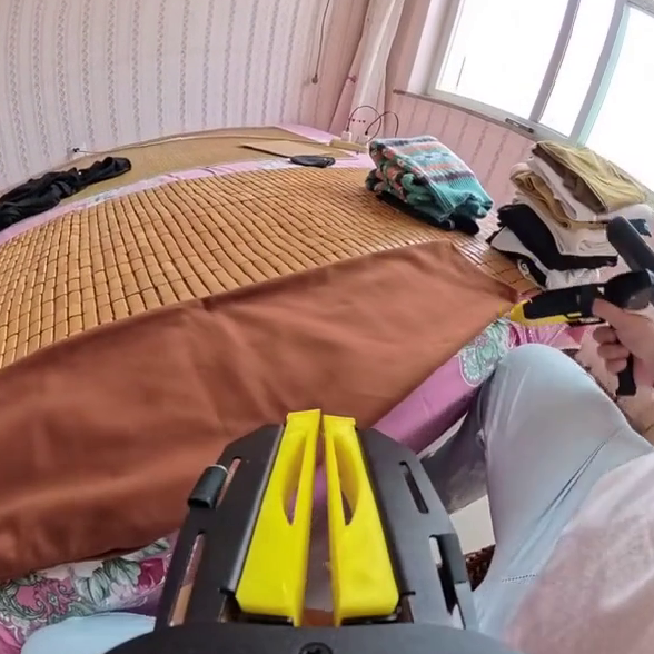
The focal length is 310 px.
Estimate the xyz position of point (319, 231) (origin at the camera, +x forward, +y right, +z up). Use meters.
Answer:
(0.671, -0.015, 0.205)

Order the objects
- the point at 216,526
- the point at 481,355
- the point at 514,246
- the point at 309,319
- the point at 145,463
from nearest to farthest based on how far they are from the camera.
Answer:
the point at 216,526 → the point at 145,463 → the point at 309,319 → the point at 481,355 → the point at 514,246

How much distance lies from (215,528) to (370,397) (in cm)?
25.8

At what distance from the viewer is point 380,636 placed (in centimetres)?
3.6

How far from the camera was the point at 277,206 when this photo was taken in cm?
75.8

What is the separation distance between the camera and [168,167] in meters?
1.01

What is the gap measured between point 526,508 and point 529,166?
31.52 inches

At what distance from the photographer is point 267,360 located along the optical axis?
0.34 meters

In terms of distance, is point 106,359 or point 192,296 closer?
point 106,359

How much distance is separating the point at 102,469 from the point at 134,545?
7.6 cm

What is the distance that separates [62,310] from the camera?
1.316ft

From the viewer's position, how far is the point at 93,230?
0.62 meters

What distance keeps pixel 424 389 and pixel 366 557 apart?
1.152ft

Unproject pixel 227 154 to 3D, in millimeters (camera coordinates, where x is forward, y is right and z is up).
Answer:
(1169, -388, 717)

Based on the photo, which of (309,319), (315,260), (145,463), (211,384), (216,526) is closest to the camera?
(216,526)

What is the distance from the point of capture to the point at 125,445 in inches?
9.55

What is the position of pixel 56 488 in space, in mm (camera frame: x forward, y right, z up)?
(196, -255, -129)

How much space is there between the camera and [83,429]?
0.24 meters

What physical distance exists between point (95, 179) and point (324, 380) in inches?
46.74

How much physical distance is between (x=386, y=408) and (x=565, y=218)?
0.64m

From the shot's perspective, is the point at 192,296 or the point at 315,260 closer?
the point at 192,296

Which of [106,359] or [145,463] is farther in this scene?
[106,359]

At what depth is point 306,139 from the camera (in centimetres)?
153.5
